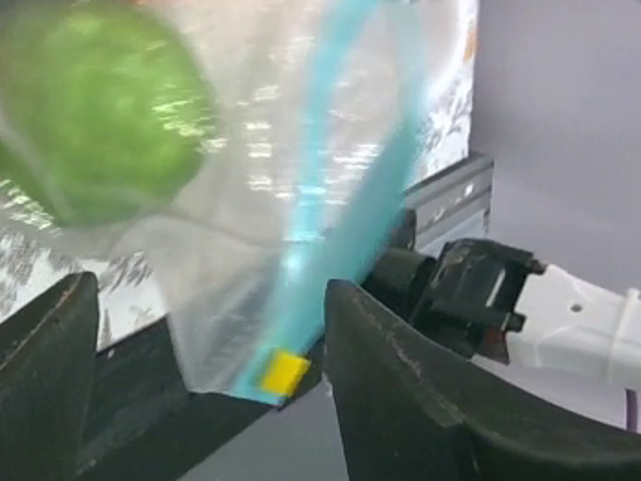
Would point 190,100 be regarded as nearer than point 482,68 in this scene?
Yes

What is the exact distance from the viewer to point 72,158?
186mm

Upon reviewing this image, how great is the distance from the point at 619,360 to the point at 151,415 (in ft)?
0.983

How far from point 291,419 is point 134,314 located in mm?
226

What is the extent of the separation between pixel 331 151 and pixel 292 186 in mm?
14

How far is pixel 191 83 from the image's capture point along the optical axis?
19.0 cm

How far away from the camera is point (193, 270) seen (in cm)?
20.6

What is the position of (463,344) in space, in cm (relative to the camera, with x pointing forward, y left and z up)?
(53.8, -10.0, -7.3)

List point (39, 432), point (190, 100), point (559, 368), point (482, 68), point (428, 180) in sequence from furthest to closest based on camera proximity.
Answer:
1. point (482, 68)
2. point (428, 180)
3. point (559, 368)
4. point (190, 100)
5. point (39, 432)

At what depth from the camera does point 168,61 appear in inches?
7.32

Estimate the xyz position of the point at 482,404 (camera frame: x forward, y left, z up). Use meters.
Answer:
(0.086, -0.018, -0.019)

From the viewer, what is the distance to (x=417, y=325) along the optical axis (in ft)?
1.826

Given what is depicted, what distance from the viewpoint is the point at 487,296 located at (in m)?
0.534

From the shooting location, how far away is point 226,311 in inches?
8.08

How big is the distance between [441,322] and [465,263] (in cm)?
4.7

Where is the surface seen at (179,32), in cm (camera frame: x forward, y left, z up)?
(18.6, 3.8, 5.6)

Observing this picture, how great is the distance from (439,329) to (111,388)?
0.814ft

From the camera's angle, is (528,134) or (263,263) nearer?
(263,263)

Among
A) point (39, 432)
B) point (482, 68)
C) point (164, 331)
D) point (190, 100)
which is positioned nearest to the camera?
point (39, 432)

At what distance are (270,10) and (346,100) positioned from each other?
1.25 inches

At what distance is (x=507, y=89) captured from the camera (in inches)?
31.82

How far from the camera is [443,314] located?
54.3 centimetres
